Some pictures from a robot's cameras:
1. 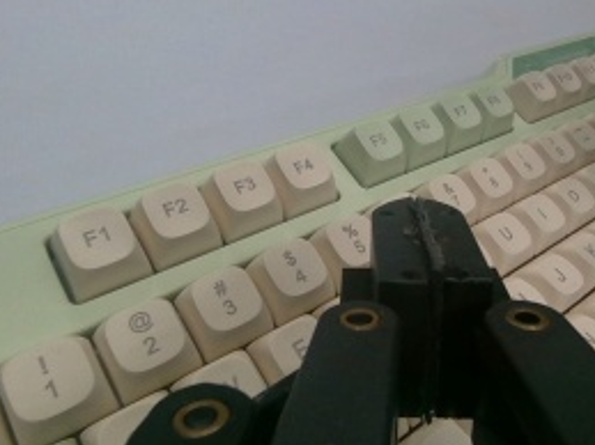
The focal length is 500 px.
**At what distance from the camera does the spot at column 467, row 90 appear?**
Looks like 182 mm.

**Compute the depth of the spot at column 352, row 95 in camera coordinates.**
234 mm.

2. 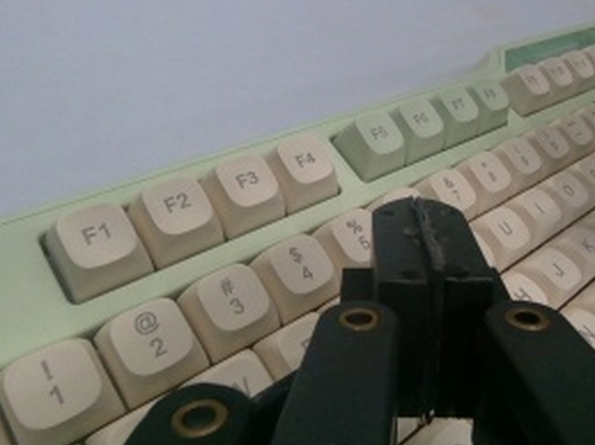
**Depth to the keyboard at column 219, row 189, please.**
Somewhere near 128 mm.

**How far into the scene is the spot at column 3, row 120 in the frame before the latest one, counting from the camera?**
That's 193 mm.

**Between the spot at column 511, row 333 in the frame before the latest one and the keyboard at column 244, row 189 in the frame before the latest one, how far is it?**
It comes to 86 mm.

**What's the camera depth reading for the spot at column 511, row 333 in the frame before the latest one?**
That's 65 mm.

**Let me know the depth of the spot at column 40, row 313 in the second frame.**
Approximately 112 mm.

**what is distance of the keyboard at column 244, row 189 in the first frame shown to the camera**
135 mm, roughly.

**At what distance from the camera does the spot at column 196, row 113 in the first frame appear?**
It's about 210 mm away.

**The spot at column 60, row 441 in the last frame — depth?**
It's 96 mm away.

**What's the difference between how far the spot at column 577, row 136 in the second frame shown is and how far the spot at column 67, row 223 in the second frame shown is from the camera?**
The spot at column 577, row 136 in the second frame shown is farther by 67 mm.

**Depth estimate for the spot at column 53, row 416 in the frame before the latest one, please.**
Somewhere near 98 mm.

